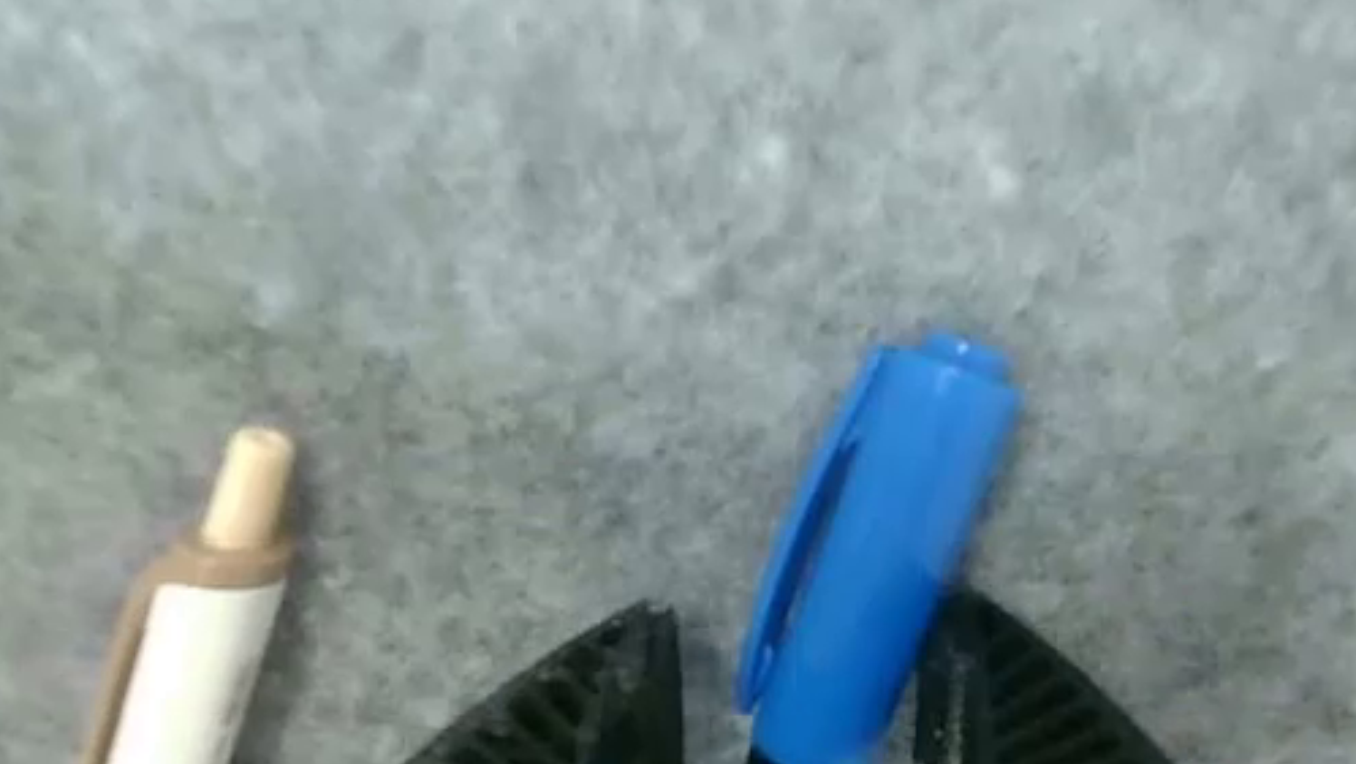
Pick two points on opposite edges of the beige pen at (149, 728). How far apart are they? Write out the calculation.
Actual size ≈ 1.5 cm
Edges: (96, 711), (228, 753)
Apparent size = √((228 − 96)² + (753 − 711)²) = 139 px
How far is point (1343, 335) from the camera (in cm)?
11.1
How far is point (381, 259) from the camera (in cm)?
11.4
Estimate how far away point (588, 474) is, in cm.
12.0
